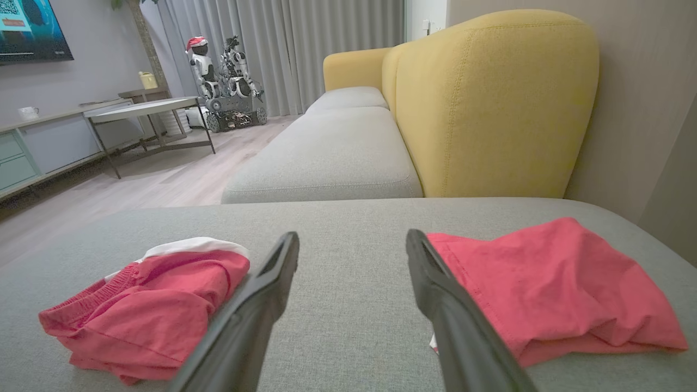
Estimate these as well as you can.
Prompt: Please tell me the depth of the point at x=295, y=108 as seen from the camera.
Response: About 3682 mm.

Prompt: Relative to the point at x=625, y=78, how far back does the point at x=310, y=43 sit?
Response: My estimate is 2853 mm.

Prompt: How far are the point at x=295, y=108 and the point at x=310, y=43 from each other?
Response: Roughly 797 mm.

